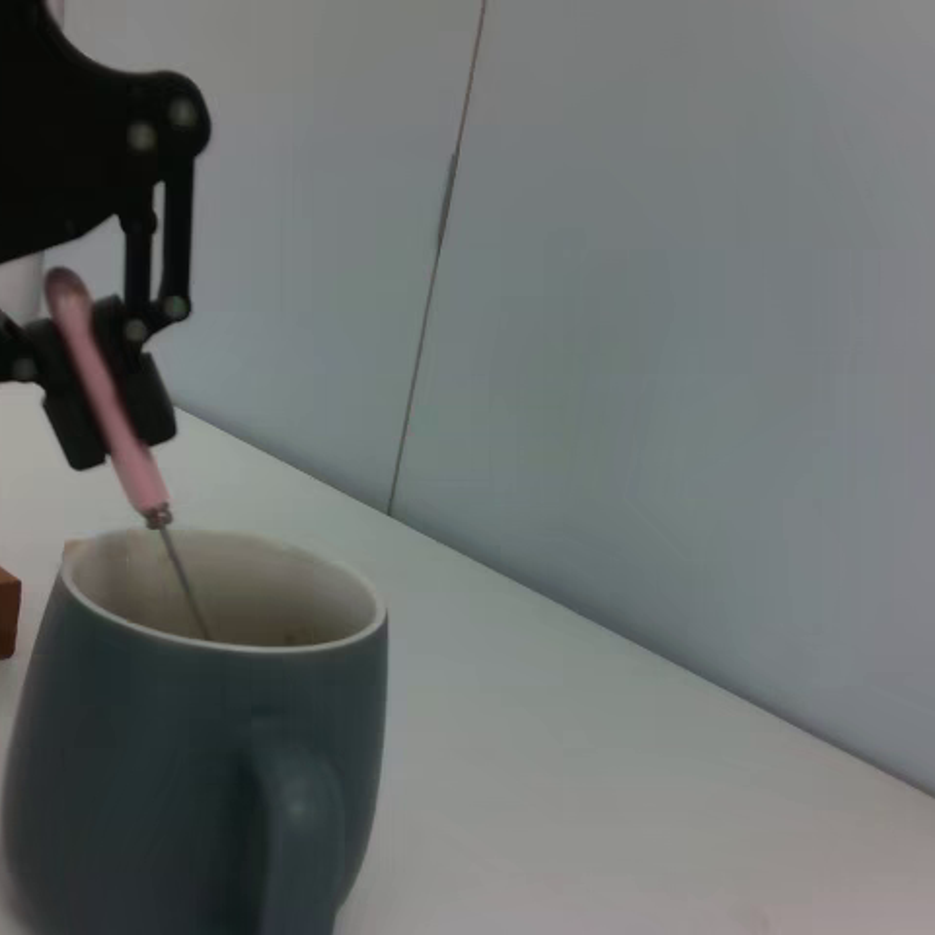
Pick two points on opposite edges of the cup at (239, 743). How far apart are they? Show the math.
True size ≈ 8.8 cm
Edges: (15, 718), (381, 759)
Apparent size = √((381 − 15)² + (759 − 718)²) = 368 px
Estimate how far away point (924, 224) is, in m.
0.461
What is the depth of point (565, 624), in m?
0.564
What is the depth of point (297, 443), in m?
0.735
